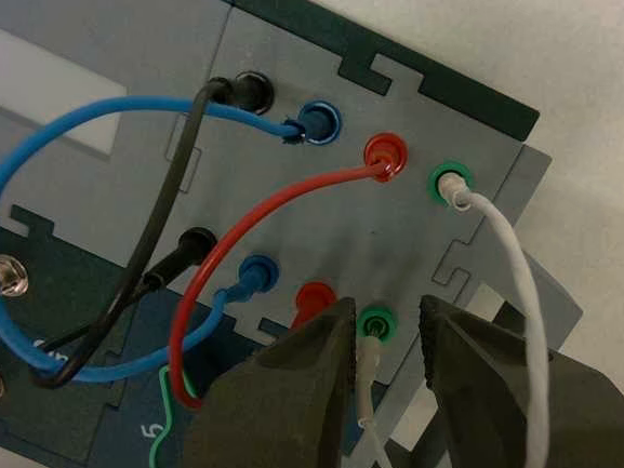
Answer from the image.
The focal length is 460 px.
front-most of point x=224, y=423, point x=385, y=30:
Point x=224, y=423
estimated 3D distance, point x=266, y=59 to point x=609, y=94:
0.165 m
point x=266, y=59 range from camera:
0.145 m
front-most of point x=450, y=158, point x=609, y=94:
Point x=450, y=158
